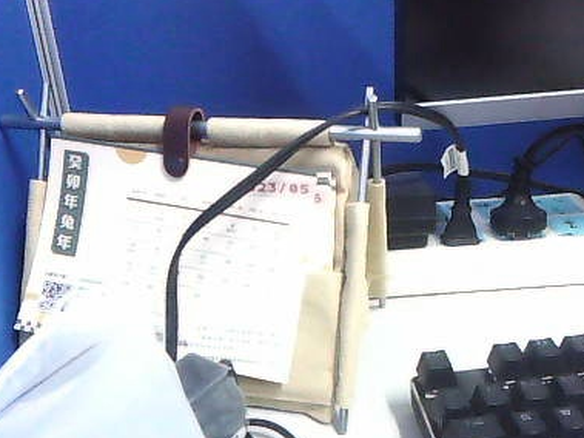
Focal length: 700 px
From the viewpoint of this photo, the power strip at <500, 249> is 0.48 m away.
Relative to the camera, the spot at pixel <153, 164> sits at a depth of 0.39 m.
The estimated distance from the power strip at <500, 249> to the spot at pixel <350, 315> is 0.16 m.
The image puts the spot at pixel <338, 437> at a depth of 0.36 m.
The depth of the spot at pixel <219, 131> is 0.38 m.
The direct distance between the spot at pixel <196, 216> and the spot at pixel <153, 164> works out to 0.04 m.
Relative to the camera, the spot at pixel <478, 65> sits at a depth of 0.40 m.
